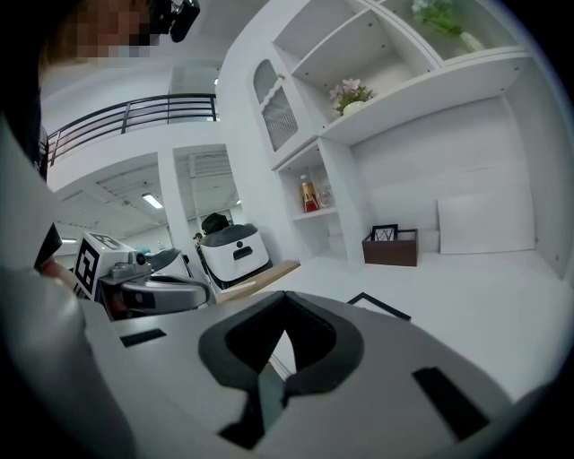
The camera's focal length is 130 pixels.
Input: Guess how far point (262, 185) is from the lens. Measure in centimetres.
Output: 123.6 centimetres.
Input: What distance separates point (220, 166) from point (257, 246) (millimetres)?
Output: 2452 millimetres.
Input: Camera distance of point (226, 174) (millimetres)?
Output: 3055 millimetres.
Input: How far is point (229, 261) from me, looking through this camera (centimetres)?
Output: 100.4 centimetres.
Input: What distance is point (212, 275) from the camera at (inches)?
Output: 41.0 inches.
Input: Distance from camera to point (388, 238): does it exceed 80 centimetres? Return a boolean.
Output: False
